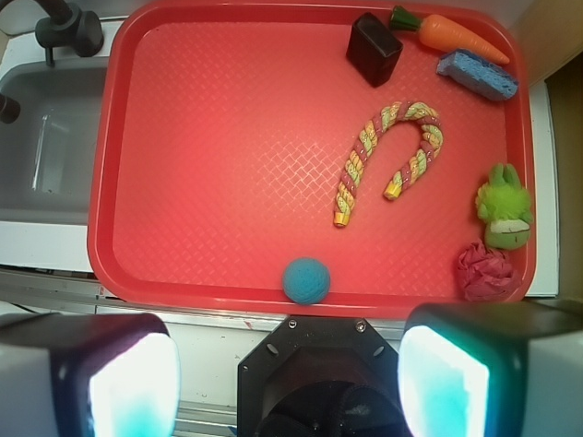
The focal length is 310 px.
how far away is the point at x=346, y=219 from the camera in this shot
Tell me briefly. Around 10.9 inches.
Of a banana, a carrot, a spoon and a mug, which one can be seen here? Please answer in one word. Carrot
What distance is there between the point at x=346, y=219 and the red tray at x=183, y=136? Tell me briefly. 6.9 inches
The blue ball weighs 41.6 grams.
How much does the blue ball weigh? The blue ball weighs 41.6 grams.
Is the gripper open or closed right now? The gripper is open.
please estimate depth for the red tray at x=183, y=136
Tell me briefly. 11.5 inches.
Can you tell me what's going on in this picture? A robot gripper is positioned at the edge of a red tray holding a few small objects, including a toy carrot, a blue ball and a twisted rope, next to a grey sink.
